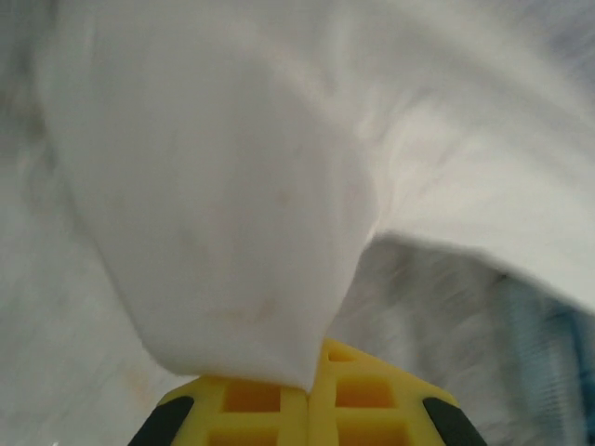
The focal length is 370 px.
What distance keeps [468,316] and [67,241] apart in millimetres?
548

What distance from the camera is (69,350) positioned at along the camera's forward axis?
27.4 cm

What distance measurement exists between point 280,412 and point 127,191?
23.2 cm

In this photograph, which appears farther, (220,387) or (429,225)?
(429,225)

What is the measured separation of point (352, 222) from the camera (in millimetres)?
241

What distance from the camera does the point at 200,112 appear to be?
0.253m

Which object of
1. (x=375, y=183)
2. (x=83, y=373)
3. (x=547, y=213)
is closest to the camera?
(x=375, y=183)

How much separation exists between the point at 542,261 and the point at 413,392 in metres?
0.321

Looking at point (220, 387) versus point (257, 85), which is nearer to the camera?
point (220, 387)

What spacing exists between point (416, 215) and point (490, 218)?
6.8cm

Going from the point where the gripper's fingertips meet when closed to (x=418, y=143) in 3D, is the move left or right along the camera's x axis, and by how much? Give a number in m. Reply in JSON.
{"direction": "right", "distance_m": 0.085}

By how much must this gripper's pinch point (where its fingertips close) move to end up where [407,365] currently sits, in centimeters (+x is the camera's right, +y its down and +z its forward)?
(14.1, 15.6, 39.5)

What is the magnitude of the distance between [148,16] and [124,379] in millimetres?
290

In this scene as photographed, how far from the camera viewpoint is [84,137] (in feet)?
0.893

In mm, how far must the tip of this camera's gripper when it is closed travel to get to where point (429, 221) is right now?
206

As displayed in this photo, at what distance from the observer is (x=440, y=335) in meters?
0.530

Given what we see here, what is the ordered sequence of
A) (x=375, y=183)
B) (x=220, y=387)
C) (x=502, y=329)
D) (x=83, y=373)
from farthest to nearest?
(x=502, y=329) → (x=83, y=373) → (x=375, y=183) → (x=220, y=387)

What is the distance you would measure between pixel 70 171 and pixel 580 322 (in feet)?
2.601

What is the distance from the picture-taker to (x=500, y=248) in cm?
30.1

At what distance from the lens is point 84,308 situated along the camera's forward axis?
28.0 centimetres

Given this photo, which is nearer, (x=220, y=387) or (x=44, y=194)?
(x=220, y=387)

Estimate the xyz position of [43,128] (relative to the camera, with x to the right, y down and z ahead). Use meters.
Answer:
(-0.193, -0.071, 0.269)

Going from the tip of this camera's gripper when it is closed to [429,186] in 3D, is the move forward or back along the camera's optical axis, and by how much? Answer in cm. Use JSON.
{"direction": "forward", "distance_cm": 17.7}

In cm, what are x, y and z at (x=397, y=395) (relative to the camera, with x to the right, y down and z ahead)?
(1.7, 3.0, 6.4)

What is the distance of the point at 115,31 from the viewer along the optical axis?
27.8cm

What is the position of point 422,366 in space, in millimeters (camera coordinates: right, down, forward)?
(168, 200, 506)

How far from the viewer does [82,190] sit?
0.900 feet
